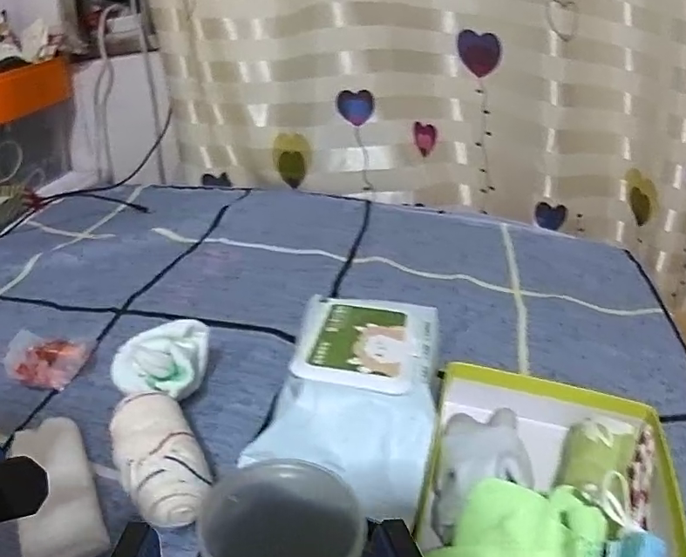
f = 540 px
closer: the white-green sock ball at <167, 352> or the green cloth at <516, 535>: The green cloth
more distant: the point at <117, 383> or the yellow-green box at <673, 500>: The point at <117, 383>
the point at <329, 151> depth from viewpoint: 26.6 in
